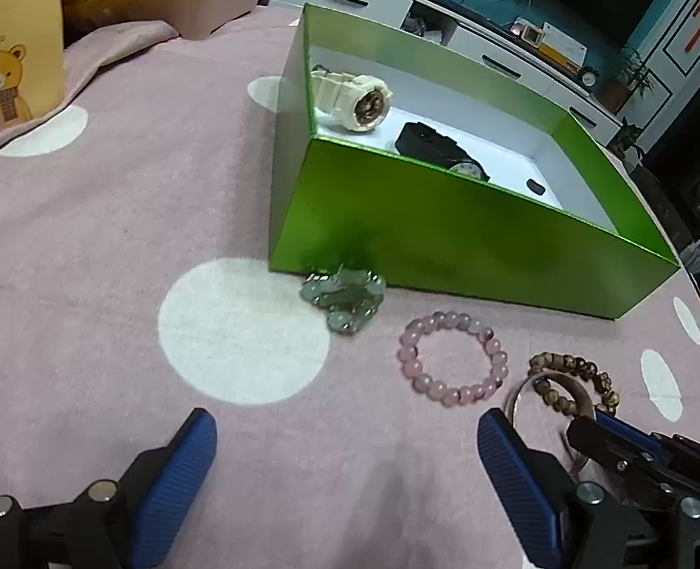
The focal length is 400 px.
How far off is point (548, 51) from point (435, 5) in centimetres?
79.2

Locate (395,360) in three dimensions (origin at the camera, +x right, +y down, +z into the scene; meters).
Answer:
(0.020, 0.034, 0.173)

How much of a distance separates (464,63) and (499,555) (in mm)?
345

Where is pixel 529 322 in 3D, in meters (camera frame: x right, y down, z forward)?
(0.110, 0.022, 0.223)

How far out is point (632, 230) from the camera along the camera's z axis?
0.848 ft

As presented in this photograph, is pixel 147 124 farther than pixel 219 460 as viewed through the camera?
Yes

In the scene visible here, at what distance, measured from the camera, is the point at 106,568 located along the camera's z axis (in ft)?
0.148

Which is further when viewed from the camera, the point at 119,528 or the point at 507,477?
the point at 507,477

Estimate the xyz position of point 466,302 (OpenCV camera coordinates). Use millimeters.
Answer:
(65, 10, 212)

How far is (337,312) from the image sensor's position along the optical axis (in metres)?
0.172

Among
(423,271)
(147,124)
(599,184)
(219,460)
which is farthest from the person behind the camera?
(599,184)

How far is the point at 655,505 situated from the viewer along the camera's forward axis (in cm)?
10.7

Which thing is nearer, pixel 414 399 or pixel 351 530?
pixel 351 530

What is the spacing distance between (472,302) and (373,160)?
0.114 m

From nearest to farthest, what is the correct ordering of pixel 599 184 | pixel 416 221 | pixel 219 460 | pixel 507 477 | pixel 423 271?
pixel 507 477 < pixel 219 460 < pixel 416 221 < pixel 423 271 < pixel 599 184

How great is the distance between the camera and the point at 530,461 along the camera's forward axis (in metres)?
0.084

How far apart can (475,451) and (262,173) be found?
18.4 centimetres

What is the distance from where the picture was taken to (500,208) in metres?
0.157

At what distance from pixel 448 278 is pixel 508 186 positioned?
171 millimetres

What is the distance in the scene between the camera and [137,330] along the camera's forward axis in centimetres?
13.8

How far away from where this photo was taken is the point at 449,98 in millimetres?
319

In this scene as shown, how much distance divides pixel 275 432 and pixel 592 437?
0.154 metres

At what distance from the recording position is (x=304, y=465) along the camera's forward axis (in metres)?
0.132
